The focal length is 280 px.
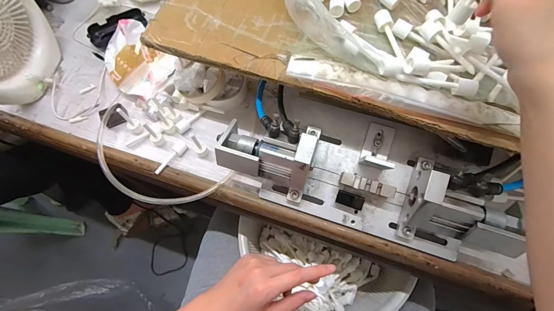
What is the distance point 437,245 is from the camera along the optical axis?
15.13 inches

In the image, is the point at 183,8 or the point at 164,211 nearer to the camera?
the point at 183,8

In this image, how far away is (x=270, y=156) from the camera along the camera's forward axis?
0.36 meters

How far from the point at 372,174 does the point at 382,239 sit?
92 mm

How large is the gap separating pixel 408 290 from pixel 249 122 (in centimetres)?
43.1

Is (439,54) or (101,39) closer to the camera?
(439,54)

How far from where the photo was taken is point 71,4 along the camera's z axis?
24.37 inches

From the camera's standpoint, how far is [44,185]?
82.4 cm

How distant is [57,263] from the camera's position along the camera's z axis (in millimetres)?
1064

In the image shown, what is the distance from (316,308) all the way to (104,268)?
0.91 metres

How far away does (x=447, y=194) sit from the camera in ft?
1.07

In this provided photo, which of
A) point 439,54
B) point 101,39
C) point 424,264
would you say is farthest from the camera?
point 101,39

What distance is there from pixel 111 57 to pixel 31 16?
0.14 metres

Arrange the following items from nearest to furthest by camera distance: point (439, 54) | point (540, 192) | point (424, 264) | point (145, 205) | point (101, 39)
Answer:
point (540, 192)
point (439, 54)
point (424, 264)
point (101, 39)
point (145, 205)

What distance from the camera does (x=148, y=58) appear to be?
0.52 metres

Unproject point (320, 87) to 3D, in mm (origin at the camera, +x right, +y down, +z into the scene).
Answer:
(51, -81, 333)

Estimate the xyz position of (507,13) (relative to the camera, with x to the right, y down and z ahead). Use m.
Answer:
(0.182, -0.112, 0.223)

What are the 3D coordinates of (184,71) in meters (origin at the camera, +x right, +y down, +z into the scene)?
(-0.154, -0.139, 0.469)

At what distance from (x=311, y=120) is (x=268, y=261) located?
0.674 feet

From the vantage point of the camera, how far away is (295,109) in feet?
1.39

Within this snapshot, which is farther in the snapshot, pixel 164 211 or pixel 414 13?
pixel 164 211

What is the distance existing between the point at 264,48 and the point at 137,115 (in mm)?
278

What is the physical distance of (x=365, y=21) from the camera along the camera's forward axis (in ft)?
1.22
